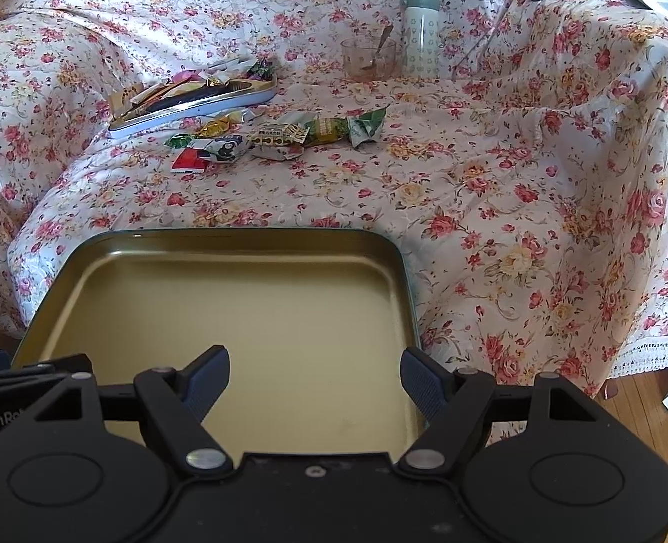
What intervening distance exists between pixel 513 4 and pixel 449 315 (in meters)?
0.52

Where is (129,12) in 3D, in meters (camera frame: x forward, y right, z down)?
(0.511, -0.391, -0.500)

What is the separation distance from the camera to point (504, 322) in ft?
1.00

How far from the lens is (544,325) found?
0.32m

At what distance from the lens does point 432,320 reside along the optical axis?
29.9 cm

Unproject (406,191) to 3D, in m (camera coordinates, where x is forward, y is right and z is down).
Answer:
(0.351, 0.070, -0.077)

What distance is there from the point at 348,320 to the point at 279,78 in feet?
1.84

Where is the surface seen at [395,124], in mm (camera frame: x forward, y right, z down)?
(466, 83, -196)

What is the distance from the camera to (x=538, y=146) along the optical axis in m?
0.36

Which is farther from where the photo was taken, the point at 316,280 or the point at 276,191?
the point at 276,191

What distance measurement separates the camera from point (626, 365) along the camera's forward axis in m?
0.35

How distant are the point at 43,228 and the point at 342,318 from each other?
400 mm

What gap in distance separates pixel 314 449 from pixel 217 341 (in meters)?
0.11

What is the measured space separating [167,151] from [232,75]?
7.65 inches

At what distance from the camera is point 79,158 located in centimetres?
50.6

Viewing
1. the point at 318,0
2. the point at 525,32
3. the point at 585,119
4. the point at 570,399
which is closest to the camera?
the point at 570,399

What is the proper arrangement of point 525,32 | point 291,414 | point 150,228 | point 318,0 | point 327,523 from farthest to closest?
point 318,0
point 525,32
point 150,228
point 291,414
point 327,523

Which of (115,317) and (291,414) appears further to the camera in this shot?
(115,317)

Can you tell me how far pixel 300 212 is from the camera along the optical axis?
342mm

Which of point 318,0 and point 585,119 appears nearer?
point 585,119

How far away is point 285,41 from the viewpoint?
0.62 metres

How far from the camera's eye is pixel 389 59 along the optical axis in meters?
0.56
